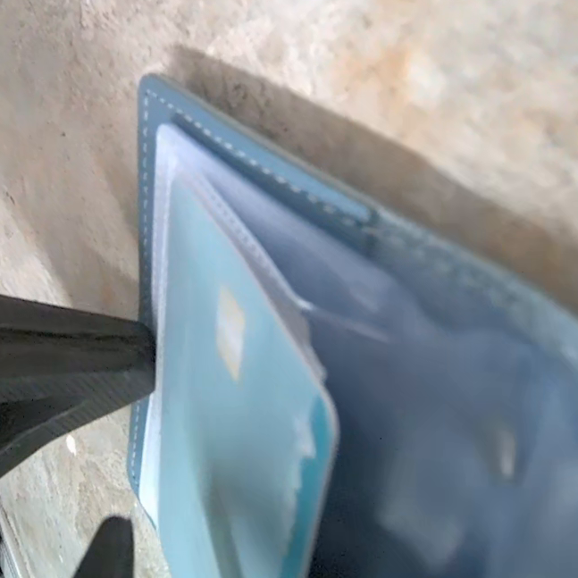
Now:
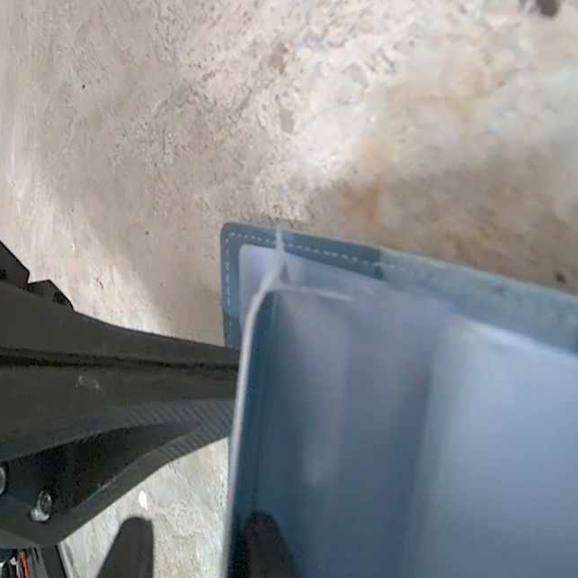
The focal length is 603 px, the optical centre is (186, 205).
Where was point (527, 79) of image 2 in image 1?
out of view
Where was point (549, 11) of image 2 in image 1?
out of view
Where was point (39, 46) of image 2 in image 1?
out of view
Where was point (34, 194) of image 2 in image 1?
out of view
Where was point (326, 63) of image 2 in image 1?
out of view
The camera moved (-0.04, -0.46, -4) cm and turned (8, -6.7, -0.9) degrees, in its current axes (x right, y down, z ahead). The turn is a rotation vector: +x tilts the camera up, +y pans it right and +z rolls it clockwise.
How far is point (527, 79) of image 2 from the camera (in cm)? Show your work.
In image 1: out of view, so can't triangulate
Estimated depth ≈ 8.4 cm
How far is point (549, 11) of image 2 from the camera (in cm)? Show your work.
In image 1: out of view, so can't triangulate
Estimated depth ≈ 8.0 cm
